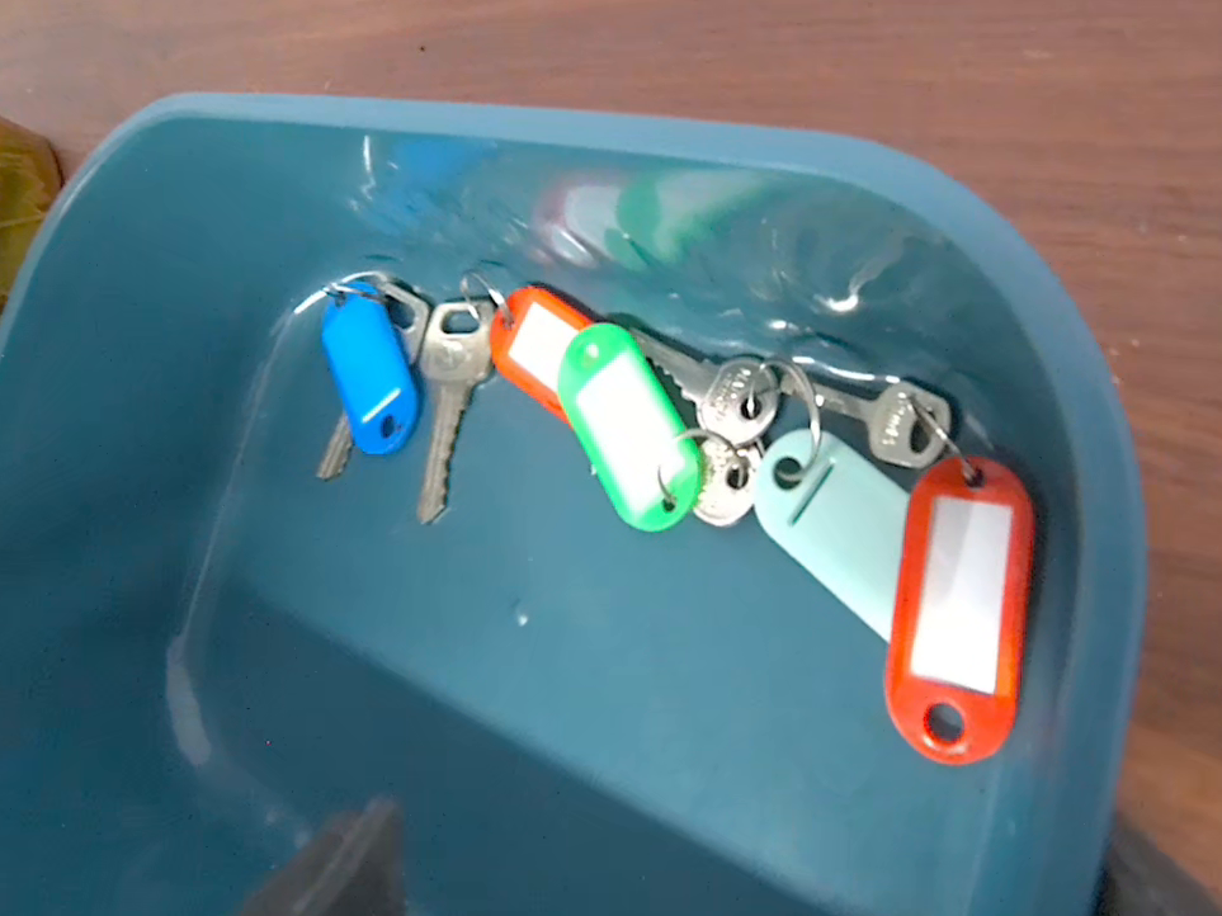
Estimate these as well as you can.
The green-tagged key @ (612, 396) is approximately 2.1 centimeters in width.
Along its longest axis, the green-tagged key @ (612, 396) measures 4.5 centimeters.
Measured from the camera, the green-tagged key @ (612, 396) is 18.3 centimeters away.
The red tag @ (967, 523) has a depth from the camera of 14.5 centimeters.
